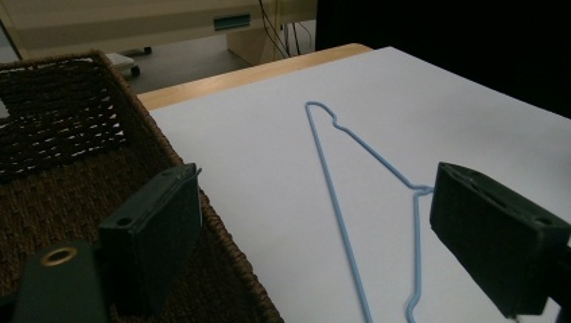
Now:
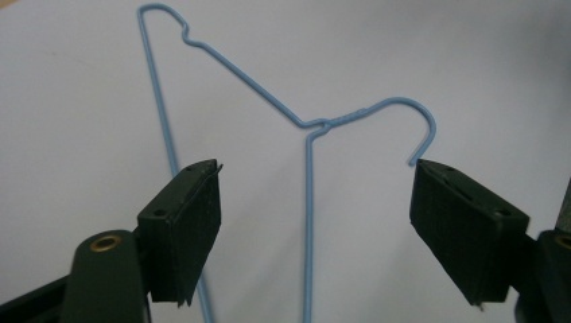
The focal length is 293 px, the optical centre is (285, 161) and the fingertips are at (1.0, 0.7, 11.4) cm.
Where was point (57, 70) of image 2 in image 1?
[260, 125]
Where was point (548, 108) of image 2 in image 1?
out of view
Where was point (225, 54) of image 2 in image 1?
[360, 137]
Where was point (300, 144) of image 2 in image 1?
[410, 199]
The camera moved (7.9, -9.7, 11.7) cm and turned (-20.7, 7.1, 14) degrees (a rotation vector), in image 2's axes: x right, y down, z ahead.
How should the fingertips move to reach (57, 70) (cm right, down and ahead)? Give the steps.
Match in image 1: (260, 125)
Lens distortion: small
Without the rotation = (260, 125) rotated by (20.7, -7.1, -14) degrees = (194, 20)
Disparity in x = 194 - 57 = 137 px
Pixels from centre = 194 - 285 = -91 px
Depth = (focal length × move right - pixels from centre × move ahead) / disparity = (293 × 7.9 - (-91) × 11.7) / 137 = (2314.7 - (-1064.7)) / 137 = 3379.4 / 137 = 24.7 cm
Right of the camera ≈ -19.5 cm
Down from the camera ≈ -7.7 cm
Offset = (right, down, depth) - fingertips = (-19.5, -7.7, 24.7) - (1.0, 0.7, 11.4) = (-20.5, -8.4, 13.3) cm
Between the fingers? no
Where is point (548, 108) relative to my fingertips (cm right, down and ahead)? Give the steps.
Match in image 1: out of view, so can't triangulate
Depth ≈ 22.7 cm
Right of the camera ≈ 20.6 cm
Down from the camera ≈ -4.2 cm
Offset = (right, down, depth) - fingertips = (20.6, -4.2, 22.7) - (1.0, 0.7, 11.4) = (19.6, -4.9, 11.3) cm
Between the fingers? no
